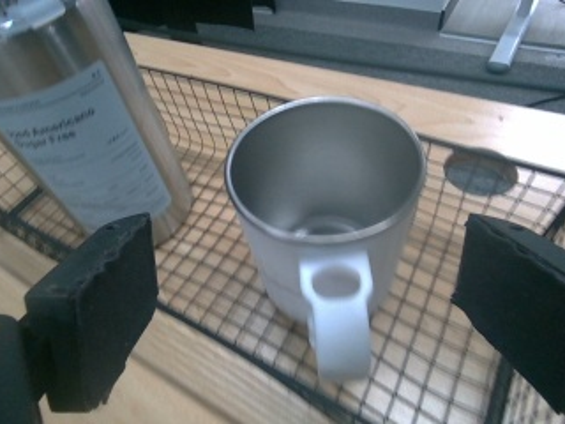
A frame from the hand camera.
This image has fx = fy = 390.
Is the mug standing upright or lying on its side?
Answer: The mug is standing upright.
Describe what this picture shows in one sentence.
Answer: A silver mug stands on a black wire rack over a wooden surface, next to a labelled metal container, with dark gripper fingers on either side of the view.
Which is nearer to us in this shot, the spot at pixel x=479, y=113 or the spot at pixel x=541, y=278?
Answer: spot at pixel x=541, y=278
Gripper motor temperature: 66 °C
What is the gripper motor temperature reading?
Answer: The gripper motor temperature is 66 °C.
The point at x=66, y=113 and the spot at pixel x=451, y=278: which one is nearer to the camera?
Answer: point at x=66, y=113
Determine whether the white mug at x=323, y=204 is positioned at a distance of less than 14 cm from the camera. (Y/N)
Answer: N
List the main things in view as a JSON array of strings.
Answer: ["metal mug", "metal container with a label", "black wire rack", "wooden surface", "black gripper fingers"]
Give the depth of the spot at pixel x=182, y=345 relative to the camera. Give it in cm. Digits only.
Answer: 23.1
